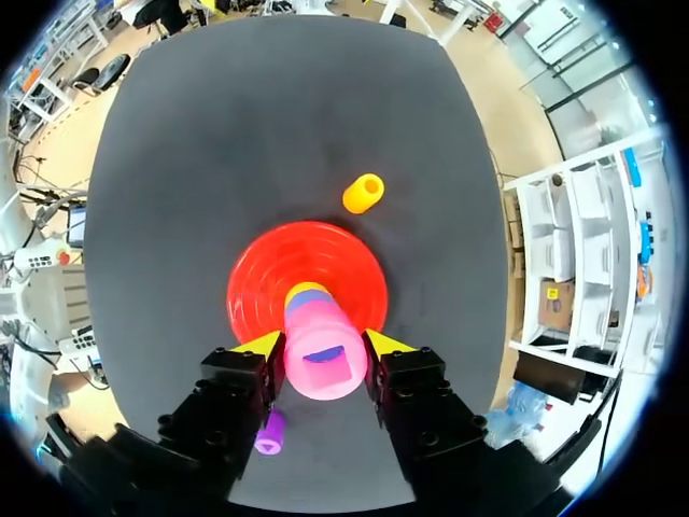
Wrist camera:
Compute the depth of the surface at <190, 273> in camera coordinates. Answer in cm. 22.4 centimeters
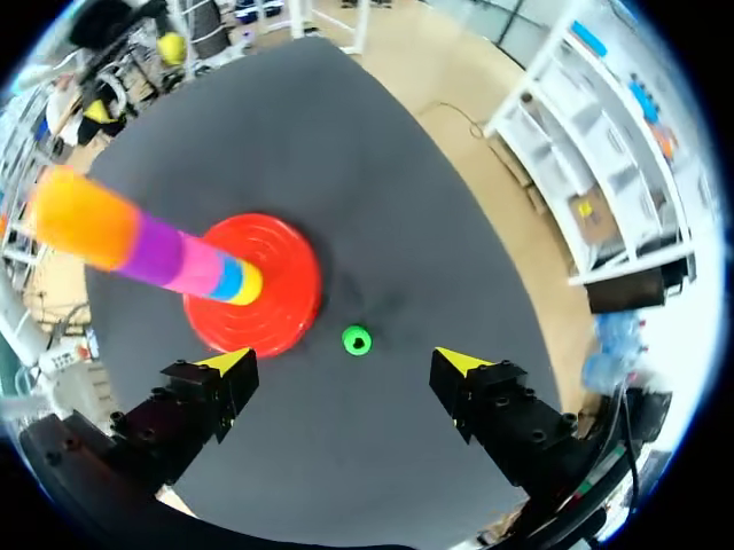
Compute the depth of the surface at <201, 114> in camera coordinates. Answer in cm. 31.8 centimeters
